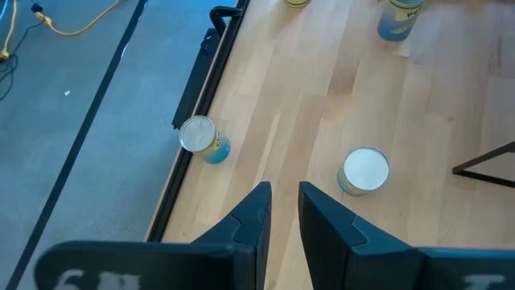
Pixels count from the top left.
If a robot asked for the item further right, in the camera's view, chose wrongly, which did it take, the white-topped can near (364, 171) or the blue-labelled can near (203, 140)?
the blue-labelled can
Placing cropped thumbnails of the blue-labelled can near (203, 140) and the white-topped can near (364, 171) side by side in their original left-to-right order, which would be at the left end, the white-topped can near (364, 171) or the blue-labelled can near (203, 140)?
the blue-labelled can
